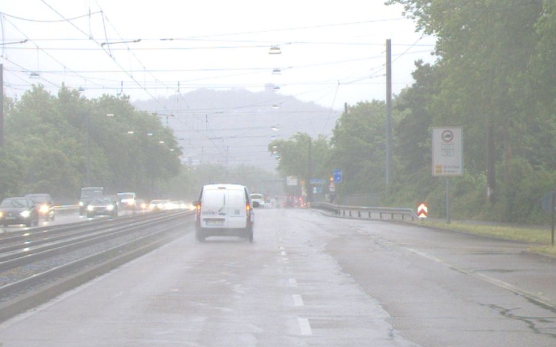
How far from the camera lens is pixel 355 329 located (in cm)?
2415

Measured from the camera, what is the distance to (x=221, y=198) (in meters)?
64.9

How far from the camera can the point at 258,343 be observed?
21.5 m

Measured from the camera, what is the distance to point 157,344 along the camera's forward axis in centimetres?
2140
